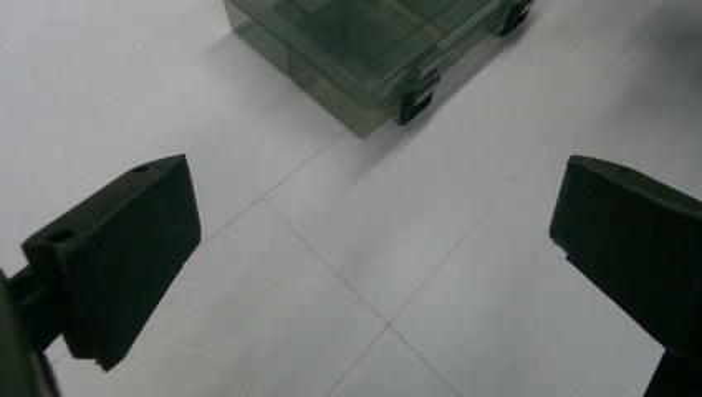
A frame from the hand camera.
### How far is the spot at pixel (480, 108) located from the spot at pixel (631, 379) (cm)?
16.7 centimetres.

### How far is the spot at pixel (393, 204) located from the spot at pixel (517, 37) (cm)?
17.4 centimetres.

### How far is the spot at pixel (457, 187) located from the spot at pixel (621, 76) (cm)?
16.7 centimetres.

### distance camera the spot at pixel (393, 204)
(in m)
0.200 metres.

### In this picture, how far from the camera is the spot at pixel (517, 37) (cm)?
26.8 centimetres.

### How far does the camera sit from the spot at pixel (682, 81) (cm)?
26.3 centimetres.

